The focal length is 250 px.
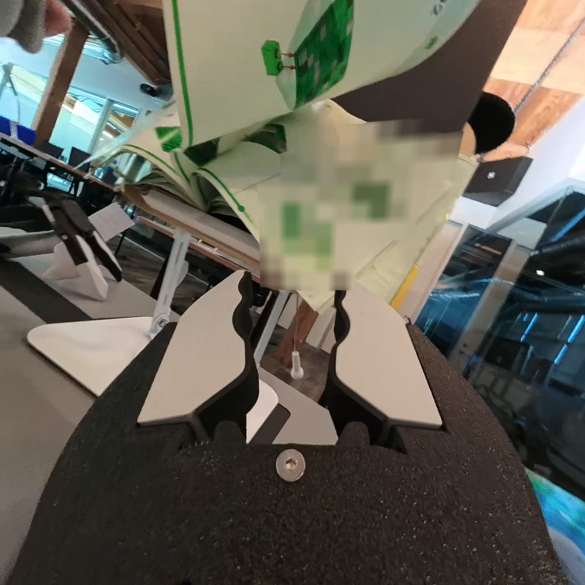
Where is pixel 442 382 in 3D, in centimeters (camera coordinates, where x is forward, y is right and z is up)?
(7.0, 4.2, -2.6)

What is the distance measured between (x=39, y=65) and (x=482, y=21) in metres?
6.528

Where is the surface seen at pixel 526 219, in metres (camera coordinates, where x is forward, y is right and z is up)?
(2.827, 2.672, 0.829)

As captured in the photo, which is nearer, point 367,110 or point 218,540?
point 218,540

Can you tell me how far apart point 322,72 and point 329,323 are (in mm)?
3625

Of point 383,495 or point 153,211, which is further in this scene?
point 153,211

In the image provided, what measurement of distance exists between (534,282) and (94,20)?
25.443ft

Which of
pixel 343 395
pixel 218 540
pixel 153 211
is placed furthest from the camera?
pixel 153 211

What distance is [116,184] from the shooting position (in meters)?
0.280

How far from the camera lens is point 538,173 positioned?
7.951ft

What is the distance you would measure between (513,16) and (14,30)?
1.456 ft

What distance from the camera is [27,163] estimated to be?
2.825 m

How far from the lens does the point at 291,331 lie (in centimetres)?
241.0

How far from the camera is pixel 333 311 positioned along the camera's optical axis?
144.34 inches

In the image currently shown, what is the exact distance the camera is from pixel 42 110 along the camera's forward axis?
142.16 inches

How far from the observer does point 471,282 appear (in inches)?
138.19

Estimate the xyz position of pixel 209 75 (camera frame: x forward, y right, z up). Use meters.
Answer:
(0.128, -0.042, 0.110)

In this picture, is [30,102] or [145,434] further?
[30,102]

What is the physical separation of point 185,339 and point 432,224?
0.213 metres

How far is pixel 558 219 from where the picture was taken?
2.829 m

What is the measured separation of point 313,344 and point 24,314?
3.599 meters

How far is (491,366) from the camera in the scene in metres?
3.169

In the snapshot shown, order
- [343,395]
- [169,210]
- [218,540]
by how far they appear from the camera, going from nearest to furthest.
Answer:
[218,540] → [343,395] → [169,210]
